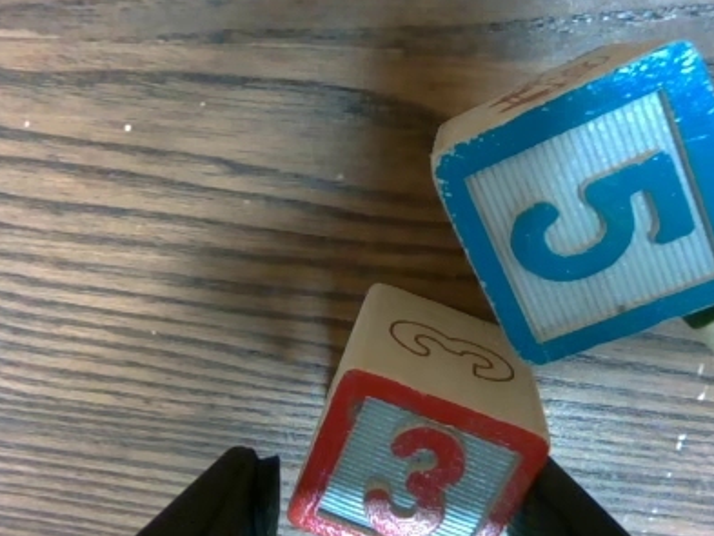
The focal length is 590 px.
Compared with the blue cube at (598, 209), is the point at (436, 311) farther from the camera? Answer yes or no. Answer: Yes.
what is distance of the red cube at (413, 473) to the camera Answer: About 8.2 centimetres.
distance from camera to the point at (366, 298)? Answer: About 10.3 centimetres.
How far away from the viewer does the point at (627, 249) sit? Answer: About 6.7 centimetres.
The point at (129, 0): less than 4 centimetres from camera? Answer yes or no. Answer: No.
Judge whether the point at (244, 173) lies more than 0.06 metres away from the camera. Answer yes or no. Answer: Yes.
